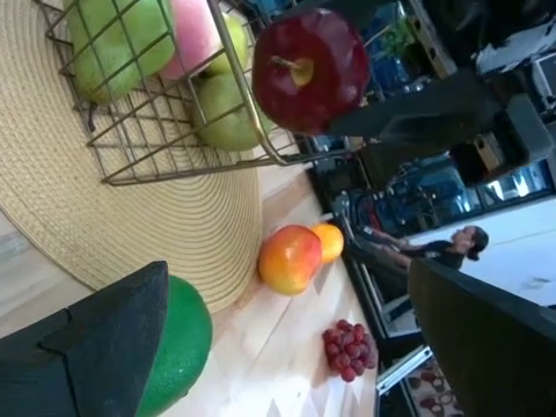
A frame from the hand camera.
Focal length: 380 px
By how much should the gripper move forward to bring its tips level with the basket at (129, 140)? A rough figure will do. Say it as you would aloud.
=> nineteen centimetres
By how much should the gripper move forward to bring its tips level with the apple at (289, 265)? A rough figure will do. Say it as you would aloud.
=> twenty-five centimetres
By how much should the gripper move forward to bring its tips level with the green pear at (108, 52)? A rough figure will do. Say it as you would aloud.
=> fifteen centimetres
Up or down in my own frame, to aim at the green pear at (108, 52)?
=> up
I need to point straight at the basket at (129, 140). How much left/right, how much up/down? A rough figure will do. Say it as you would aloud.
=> left eleven centimetres; up one centimetre
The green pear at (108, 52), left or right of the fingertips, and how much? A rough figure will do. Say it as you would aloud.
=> left ten centimetres
